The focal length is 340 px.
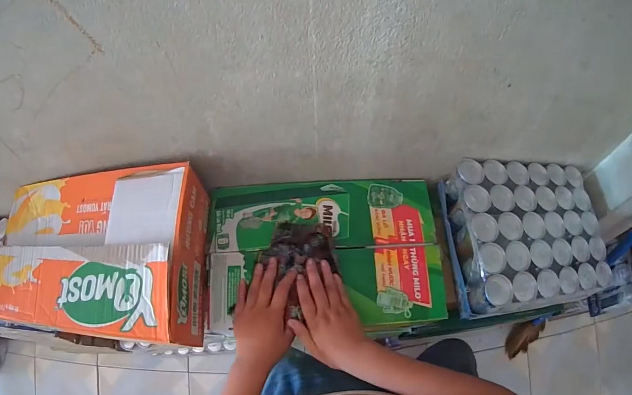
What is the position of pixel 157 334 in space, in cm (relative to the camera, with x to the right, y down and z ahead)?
(-20.3, 16.6, 36.5)

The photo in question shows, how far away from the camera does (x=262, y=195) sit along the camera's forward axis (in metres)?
0.598

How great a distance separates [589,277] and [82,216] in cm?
89.8

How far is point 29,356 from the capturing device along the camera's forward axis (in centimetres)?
91.9

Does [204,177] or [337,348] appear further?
[204,177]

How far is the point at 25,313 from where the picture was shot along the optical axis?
37.3 cm

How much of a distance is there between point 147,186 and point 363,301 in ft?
1.247

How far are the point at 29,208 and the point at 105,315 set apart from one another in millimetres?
307

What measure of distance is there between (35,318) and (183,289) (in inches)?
10.93

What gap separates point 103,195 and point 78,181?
67 mm

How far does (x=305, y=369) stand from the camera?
19.65 inches

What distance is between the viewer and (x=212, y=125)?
447mm

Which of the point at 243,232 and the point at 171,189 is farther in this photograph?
the point at 243,232

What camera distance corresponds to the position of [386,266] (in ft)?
1.751

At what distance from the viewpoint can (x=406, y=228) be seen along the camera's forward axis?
1.832 feet

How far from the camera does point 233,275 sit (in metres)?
0.518

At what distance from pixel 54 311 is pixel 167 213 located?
0.812 ft

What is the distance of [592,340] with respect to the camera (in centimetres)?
89.1

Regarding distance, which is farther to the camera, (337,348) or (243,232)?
(243,232)

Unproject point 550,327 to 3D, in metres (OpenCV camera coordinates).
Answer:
(0.876, 0.442, 0.948)

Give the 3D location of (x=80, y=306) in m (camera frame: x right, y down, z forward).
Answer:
(-0.344, 0.143, 0.380)
